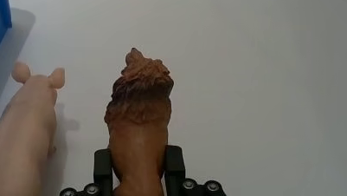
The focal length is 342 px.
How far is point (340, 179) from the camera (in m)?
0.216
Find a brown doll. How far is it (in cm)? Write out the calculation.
Location: (138, 115)
Edge pixels: (109, 138), (167, 142)
Size in the image = √((167 - 109)² + (142 - 138)²) = 58 px
Real size ≈ 2.8 cm
Distance from the camera = focal length · real size / size in the image = 342 · 2.8 / 58 = 16.5 cm
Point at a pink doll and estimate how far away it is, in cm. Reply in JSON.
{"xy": [21, 151], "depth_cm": 15.4}
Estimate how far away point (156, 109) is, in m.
0.163
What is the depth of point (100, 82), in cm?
25.9
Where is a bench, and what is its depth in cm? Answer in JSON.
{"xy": [268, 56], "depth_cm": 29.9}
